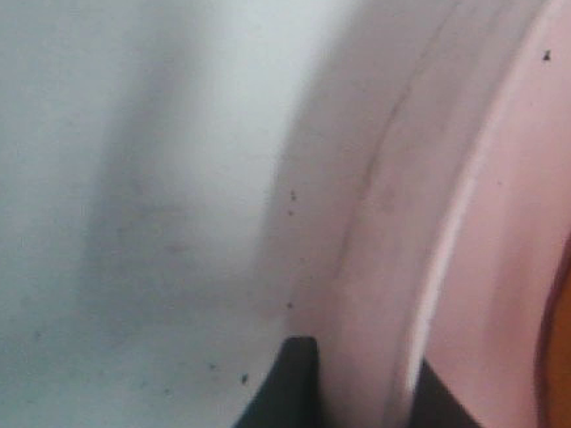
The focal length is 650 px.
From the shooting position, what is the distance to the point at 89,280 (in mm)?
116

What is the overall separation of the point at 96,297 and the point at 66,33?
44 mm

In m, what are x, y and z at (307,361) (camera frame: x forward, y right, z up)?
(0.104, 0.003, -0.024)

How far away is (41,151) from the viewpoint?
4.23 inches

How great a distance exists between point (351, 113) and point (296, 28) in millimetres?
23

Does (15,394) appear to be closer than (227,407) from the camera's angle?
Yes

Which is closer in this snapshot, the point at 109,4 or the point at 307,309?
the point at 109,4

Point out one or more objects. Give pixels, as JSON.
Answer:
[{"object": "pink plate", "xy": [528, 119]}]

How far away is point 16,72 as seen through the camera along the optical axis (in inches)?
4.06

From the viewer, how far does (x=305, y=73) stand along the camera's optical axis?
0.133m

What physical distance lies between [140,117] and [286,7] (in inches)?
1.44

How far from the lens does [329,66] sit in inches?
5.36

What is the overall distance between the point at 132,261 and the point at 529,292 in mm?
88

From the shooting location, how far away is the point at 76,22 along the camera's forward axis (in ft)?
0.350

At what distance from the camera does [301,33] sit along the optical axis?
131 mm

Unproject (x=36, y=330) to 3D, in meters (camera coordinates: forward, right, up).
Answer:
(0.112, -0.041, -0.019)

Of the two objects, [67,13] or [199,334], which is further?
[199,334]

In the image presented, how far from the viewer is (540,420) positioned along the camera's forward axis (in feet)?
0.513
